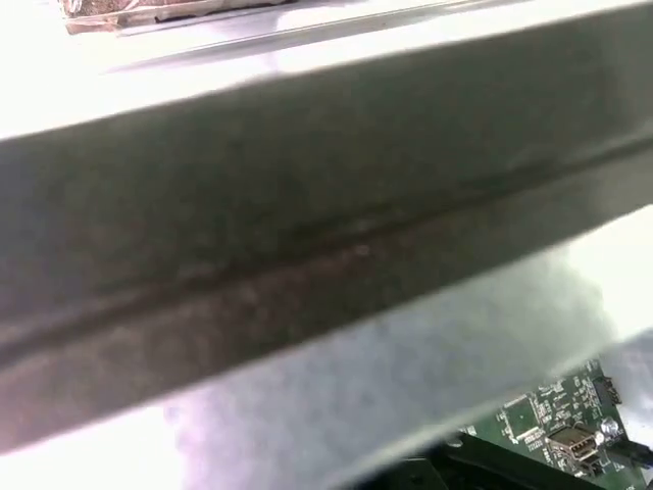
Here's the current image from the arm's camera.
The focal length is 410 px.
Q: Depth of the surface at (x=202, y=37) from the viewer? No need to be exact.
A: About 20cm.
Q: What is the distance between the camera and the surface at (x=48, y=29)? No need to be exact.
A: About 18cm.
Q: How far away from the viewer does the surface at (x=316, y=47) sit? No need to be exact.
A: About 21cm.
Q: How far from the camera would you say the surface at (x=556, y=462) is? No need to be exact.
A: About 18cm.
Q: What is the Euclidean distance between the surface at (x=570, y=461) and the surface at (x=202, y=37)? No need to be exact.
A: About 27cm.
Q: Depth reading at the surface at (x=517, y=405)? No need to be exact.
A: About 18cm.
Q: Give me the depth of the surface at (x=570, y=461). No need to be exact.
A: About 18cm.
